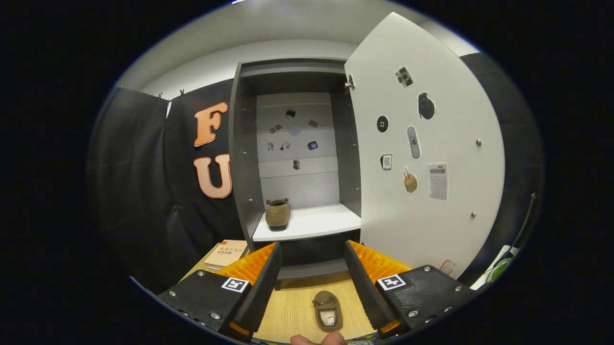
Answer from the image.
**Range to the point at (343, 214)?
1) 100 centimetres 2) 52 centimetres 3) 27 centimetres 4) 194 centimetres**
2)

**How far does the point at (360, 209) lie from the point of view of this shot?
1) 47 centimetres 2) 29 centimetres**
1)

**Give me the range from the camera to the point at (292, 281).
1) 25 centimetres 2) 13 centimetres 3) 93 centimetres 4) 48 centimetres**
4)

